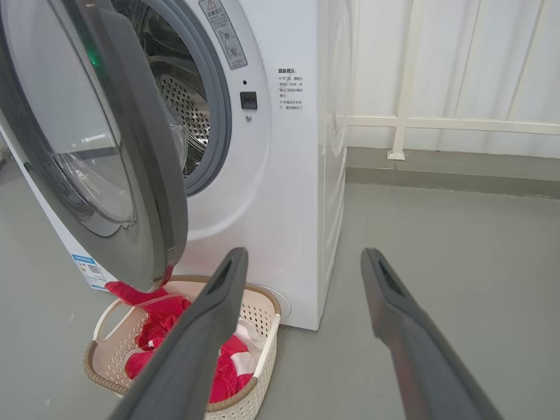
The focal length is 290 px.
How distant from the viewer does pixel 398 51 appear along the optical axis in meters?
1.149

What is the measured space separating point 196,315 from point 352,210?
1023 mm

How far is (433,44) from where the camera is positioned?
3.690 feet

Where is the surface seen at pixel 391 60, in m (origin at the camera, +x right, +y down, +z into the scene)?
(0.450, -0.604, 1.171)

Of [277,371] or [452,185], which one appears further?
[452,185]

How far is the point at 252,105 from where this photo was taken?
40.2cm

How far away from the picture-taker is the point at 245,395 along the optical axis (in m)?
0.371

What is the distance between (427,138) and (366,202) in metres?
0.509

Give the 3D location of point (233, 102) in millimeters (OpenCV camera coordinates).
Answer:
(-64, -148, 409)

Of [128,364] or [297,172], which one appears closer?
[297,172]

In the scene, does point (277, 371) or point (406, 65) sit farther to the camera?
point (406, 65)

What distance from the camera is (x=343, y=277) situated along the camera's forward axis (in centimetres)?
74.6

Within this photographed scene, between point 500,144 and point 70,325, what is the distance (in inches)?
66.55

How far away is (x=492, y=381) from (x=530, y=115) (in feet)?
3.732

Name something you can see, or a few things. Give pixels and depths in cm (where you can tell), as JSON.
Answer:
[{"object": "machine", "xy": [284, 204], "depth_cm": 44.2}, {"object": "perforated steel drum", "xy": [185, 110]}]

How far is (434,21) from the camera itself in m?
1.091

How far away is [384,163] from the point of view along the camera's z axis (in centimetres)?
122.4

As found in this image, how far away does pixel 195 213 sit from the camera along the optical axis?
0.531m
